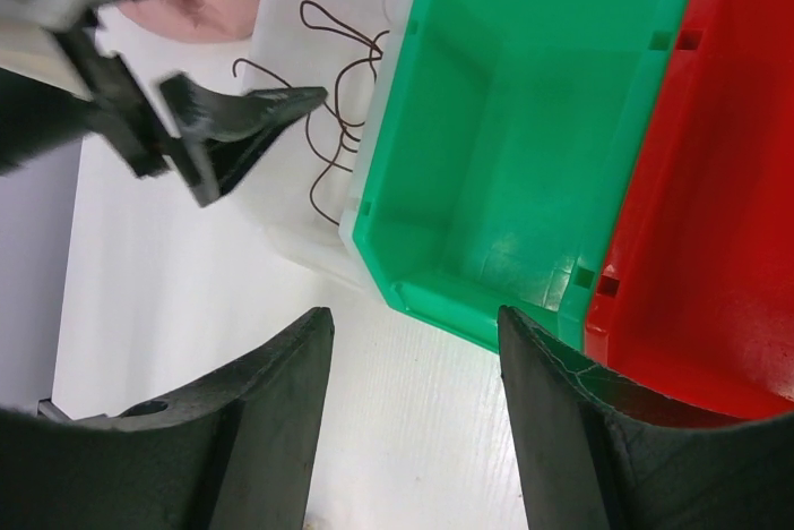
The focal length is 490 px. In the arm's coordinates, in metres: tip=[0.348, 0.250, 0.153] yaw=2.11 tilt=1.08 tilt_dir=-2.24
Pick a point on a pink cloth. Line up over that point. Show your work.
Pink cloth: at (195, 14)
Where the gripper would land: (558, 307)
Offset right in the image ≈ -0.317 m
Offset up in the image ≈ 0.262 m
Image right, in the arm's axes = (cos(yaw), sin(yaw)) = (cos(2.11), sin(2.11)) = (-0.513, 0.858)
Image up, in the arm's axes = (-sin(yaw), cos(yaw)) = (-0.858, -0.513)
Move = offset right × image right + offset up × image up = -0.317 × (-0.513, 0.858) + 0.262 × (-0.858, -0.513) = (-0.062, -0.406) m
New position = tip + move = (0.348, 0.250) + (-0.062, -0.406) = (0.286, -0.156) m
Distance to move = √((-0.062)² + (-0.406)²) = 0.411 m
Already lined up (within 0.02 m)? 0.411 ≥ 0.02, so no
